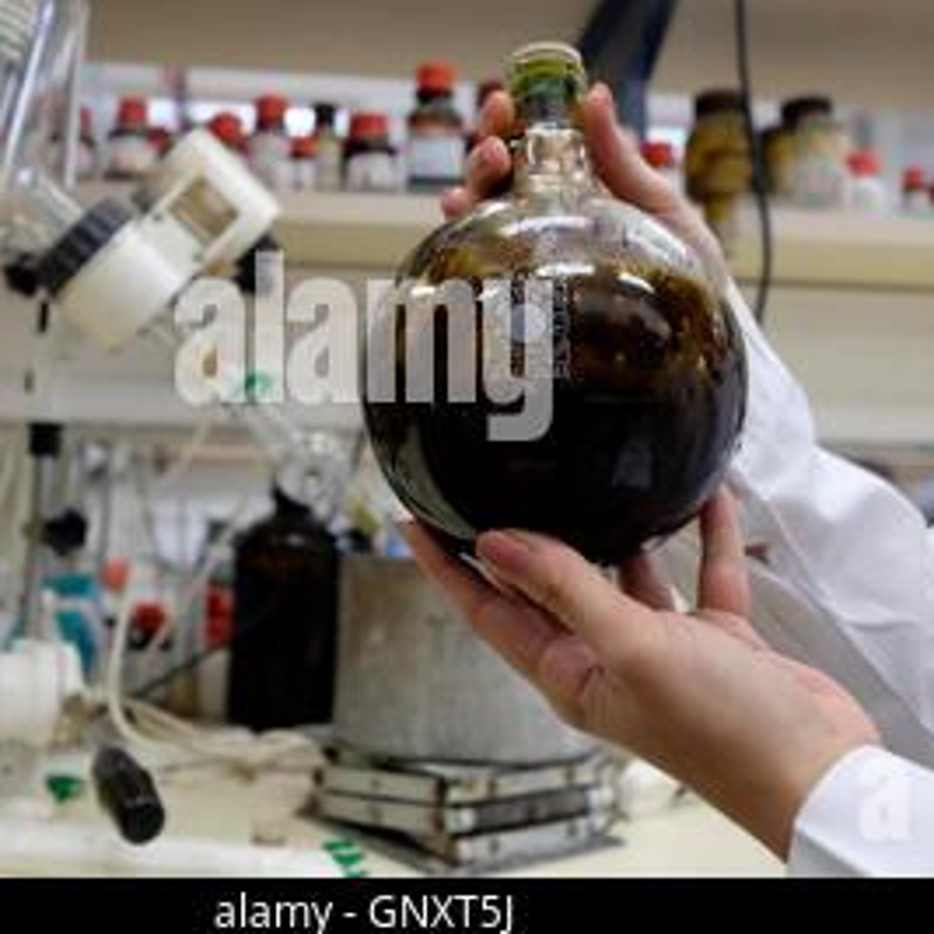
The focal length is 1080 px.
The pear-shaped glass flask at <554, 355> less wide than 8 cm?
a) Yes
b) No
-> b
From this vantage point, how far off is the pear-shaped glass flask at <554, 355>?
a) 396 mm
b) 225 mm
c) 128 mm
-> a
